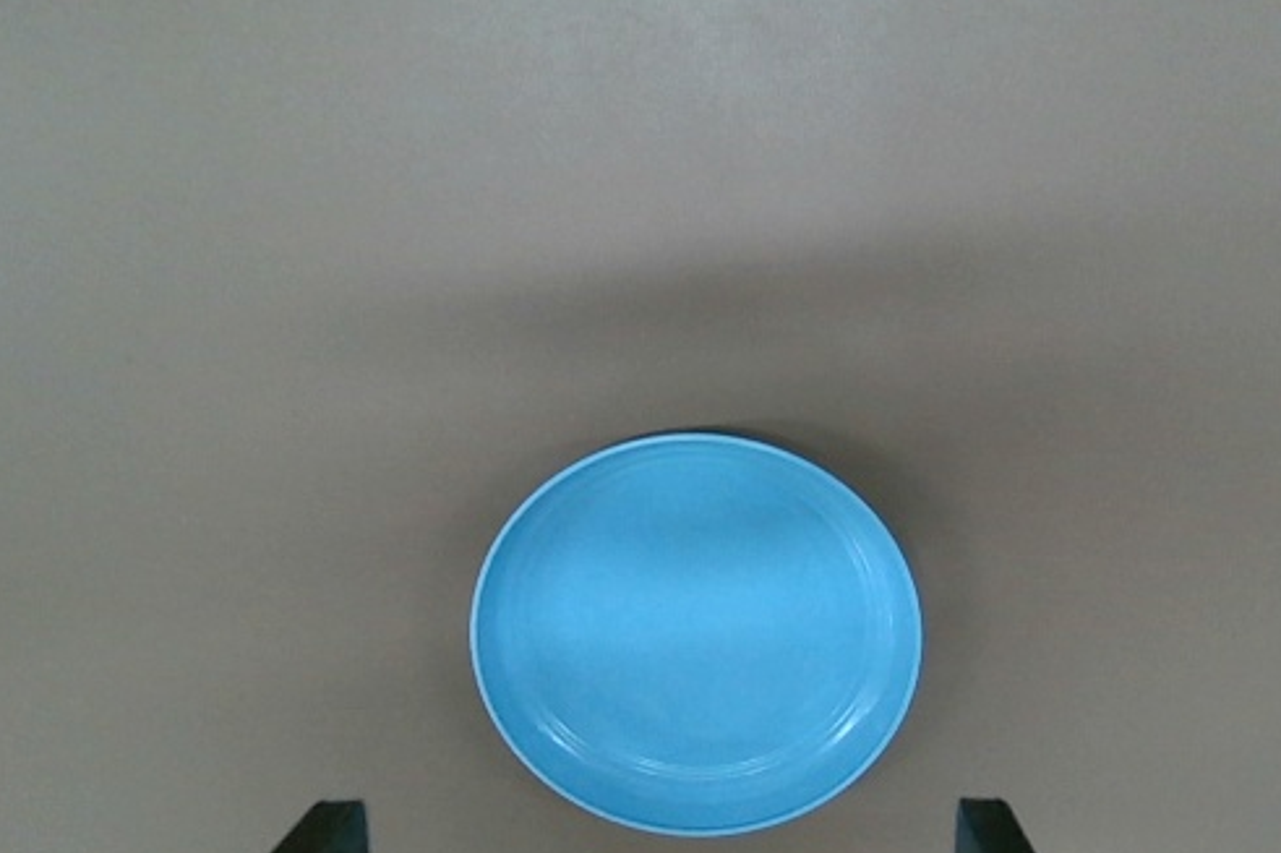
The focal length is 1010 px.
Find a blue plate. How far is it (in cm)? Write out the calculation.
Position in the image: (700, 624)
Endpoints: (473, 633), (919, 633)
Span in pixels = 919 - 473 = 446 px
Real span ≈ 19.5 cm
Depth = focal length · real span / span in pixels = 1010 · 19.5 / 446 = 44.2 cm
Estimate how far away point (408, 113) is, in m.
0.40
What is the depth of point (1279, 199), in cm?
41.1
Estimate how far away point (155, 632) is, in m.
0.47
